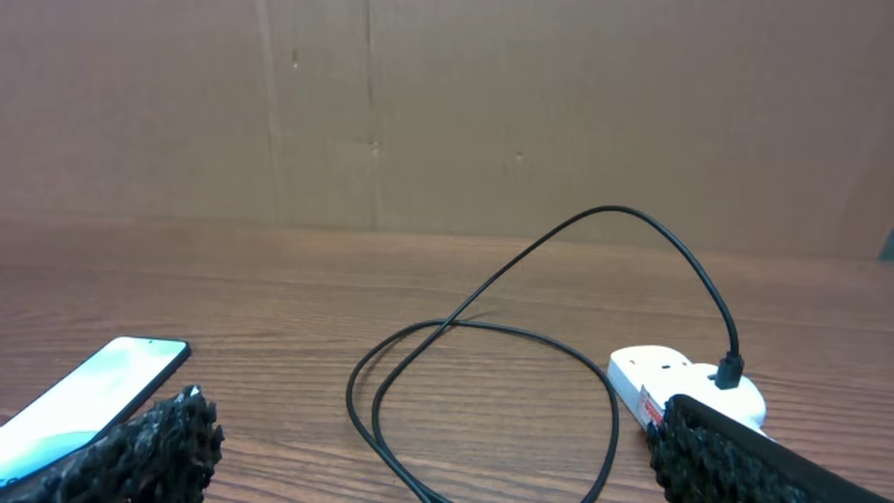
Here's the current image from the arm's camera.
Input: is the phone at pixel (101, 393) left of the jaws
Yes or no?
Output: Yes
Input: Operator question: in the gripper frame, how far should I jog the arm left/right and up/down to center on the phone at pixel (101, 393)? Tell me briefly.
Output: It's 26.3 centimetres left and 17.2 centimetres down.
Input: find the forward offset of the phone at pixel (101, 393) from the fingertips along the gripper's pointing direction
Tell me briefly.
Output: 19.4 centimetres forward.
